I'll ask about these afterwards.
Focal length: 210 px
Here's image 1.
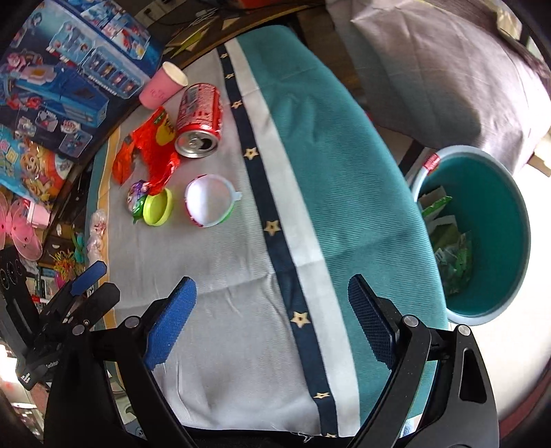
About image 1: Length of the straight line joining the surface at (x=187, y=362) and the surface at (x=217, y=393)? 0.053 m
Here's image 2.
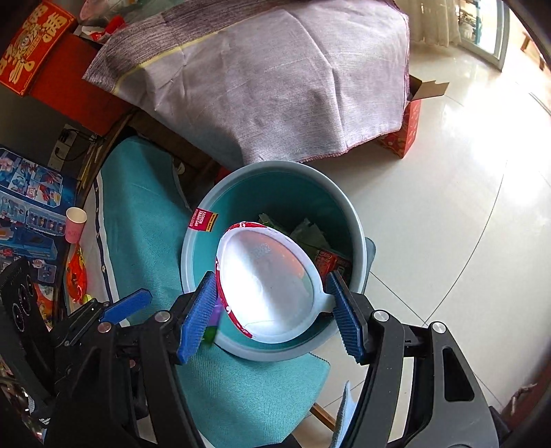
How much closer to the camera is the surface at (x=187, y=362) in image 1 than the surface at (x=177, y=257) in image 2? 0.088 m
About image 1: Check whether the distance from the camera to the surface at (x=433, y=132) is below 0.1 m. no
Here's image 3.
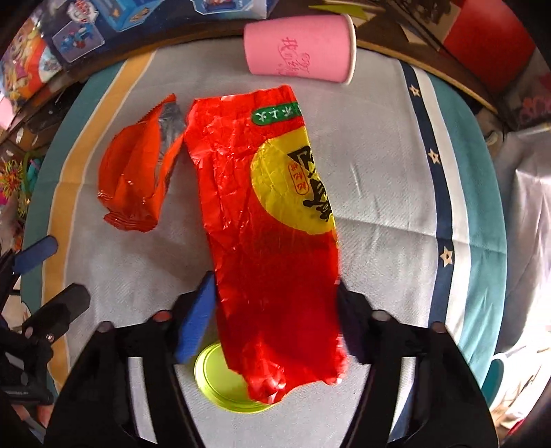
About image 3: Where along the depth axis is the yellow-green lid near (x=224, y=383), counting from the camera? 0.105 m
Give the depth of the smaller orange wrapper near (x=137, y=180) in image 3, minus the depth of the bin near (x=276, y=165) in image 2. -0.149 m
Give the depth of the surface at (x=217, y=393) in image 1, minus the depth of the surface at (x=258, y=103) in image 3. 0.044 m
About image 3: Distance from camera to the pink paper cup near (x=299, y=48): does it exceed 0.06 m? yes
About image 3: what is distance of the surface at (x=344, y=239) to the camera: 0.127 m
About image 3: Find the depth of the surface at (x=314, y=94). 0.155 m
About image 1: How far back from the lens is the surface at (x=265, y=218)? 0.204 m
